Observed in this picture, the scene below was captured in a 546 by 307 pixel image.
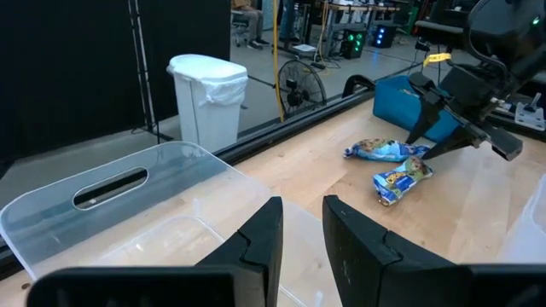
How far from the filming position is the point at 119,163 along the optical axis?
0.219 metres

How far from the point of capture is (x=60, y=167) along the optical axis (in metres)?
1.620

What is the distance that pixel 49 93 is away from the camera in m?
1.562

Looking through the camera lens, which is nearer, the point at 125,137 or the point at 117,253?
the point at 117,253

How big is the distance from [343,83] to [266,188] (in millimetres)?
3562

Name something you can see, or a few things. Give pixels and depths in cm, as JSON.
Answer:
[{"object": "tub", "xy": [111, 212], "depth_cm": 24.4}]

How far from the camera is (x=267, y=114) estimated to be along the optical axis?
2605mm

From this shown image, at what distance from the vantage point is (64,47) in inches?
59.52

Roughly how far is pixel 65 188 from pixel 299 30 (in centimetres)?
496.9

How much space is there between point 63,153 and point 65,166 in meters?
0.155

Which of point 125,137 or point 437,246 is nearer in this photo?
point 437,246

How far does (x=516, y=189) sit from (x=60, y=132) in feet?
7.024

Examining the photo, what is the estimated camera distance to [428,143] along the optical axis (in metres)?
0.494

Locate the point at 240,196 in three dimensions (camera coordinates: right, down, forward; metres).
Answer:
(-0.041, 0.047, 0.320)

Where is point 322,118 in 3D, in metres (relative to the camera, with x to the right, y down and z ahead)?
(0.088, -0.070, 0.521)

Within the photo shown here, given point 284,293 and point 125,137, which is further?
point 125,137

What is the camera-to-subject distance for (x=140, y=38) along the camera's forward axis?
5.810ft

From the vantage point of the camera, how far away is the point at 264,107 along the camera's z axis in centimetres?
273.4
